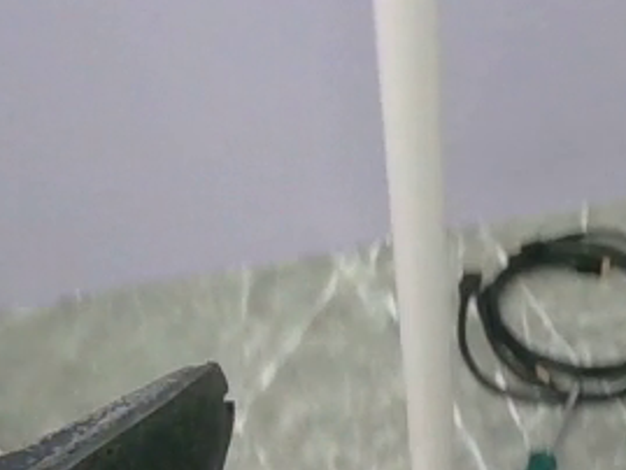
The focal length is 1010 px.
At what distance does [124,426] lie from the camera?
123 millimetres

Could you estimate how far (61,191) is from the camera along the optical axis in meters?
0.772

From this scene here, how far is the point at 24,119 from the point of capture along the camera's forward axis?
73.3 centimetres

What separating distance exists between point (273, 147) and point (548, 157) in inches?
8.63

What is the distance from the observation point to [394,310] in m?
0.766

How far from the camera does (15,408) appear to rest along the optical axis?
2.418 ft

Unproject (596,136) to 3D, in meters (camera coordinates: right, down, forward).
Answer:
(0.231, -0.082, 0.799)

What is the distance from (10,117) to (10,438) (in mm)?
212

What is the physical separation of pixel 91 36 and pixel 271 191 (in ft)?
0.562

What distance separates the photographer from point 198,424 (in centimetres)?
14.4

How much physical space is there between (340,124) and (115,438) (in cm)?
65.2

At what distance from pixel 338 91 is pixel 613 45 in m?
0.212

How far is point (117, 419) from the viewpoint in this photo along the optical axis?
0.126 m

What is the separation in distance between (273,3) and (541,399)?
1.060 ft

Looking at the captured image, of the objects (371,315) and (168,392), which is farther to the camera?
(371,315)

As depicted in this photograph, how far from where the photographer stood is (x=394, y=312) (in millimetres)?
763

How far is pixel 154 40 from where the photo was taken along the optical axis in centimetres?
70.6

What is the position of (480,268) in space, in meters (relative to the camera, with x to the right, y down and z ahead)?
(0.134, 0.027, 0.792)

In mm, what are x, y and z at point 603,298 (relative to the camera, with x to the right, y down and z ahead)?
(223, 49, 748)
